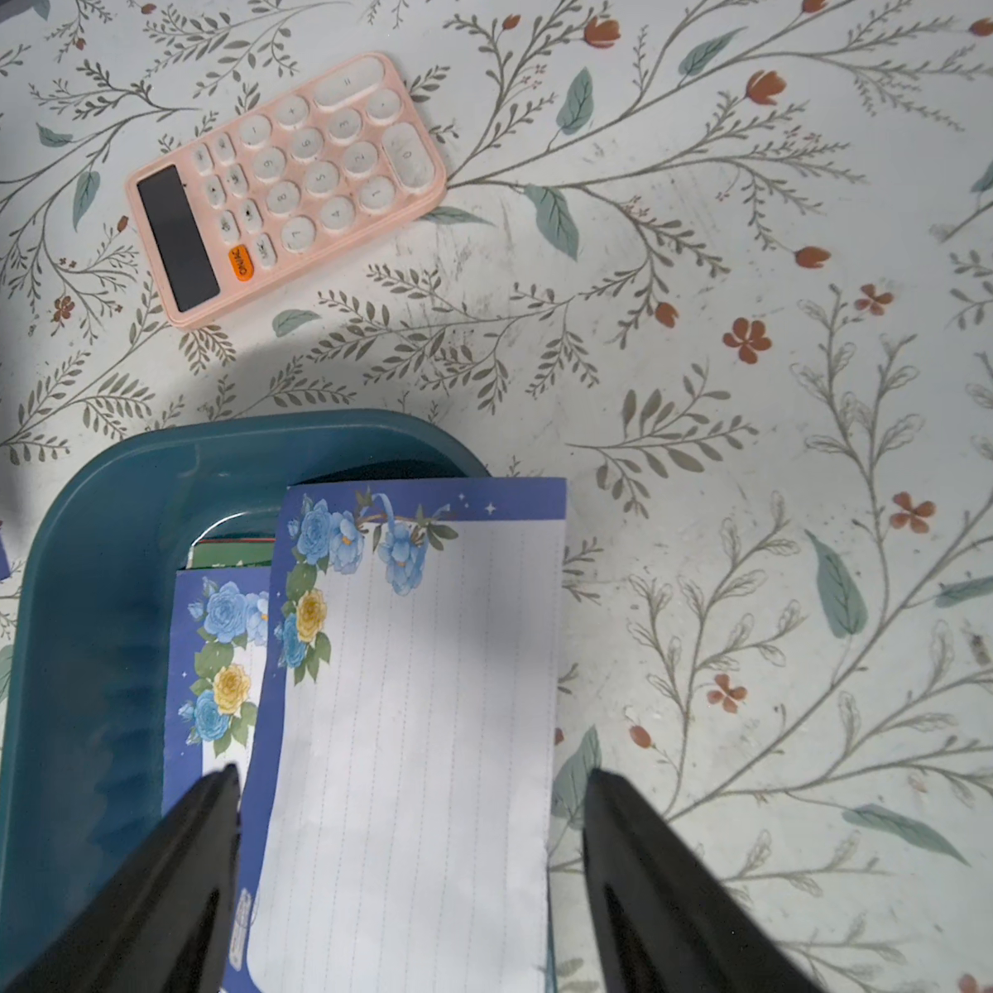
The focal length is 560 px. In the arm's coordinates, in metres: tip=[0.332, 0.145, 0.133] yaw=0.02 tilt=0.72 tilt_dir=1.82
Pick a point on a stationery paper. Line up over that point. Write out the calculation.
Stationery paper: at (400, 774)
Going straight down, the gripper lands at: (465, 736)
Offset right in the image ≈ -0.021 m
Offset up in the image ≈ -0.013 m
Image right, in the arm's axes = (cos(yaw), sin(yaw)) = (cos(0.02), sin(0.02)) = (1.000, 0.020)
Image up, in the arm's axes = (-sin(yaw), cos(yaw)) = (-0.020, 1.000)
Move = offset right × image right + offset up × image up = -0.021 × (1.000, 0.020) + (-0.013) × (-0.020, 1.000) = (-0.021, -0.013) m
New position = tip + move = (0.332, 0.145) + (-0.021, -0.013) = (0.311, 0.132) m
Length of the move = √((-0.021)² + (-0.013)²) = 0.025 m
Lined up to begin with (within 0.02 m)? 0.025 ≥ 0.02, so no
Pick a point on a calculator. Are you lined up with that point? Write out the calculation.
Calculator: at (322, 170)
Going straight down, the gripper lands at: (465, 736)
Offset right in the image ≈ -0.068 m
Offset up in the image ≈ 0.217 m
Image right, in the arm's axes = (cos(yaw), sin(yaw)) = (cos(0.02), sin(0.02)) = (1.000, 0.020)
Image up, in the arm's axes = (-sin(yaw), cos(yaw)) = (-0.020, 1.000)
Move = offset right × image right + offset up × image up = -0.068 × (1.000, 0.020) + 0.217 × (-0.020, 1.000) = (-0.072, 0.216) m
New position = tip + move = (0.332, 0.145) + (-0.072, 0.216) = (0.260, 0.361) m
Length of the move = √((-0.072)² + 0.216²) = 0.228 m
Lined up (within 0.02 m)? 0.228 ≥ 0.02, so no
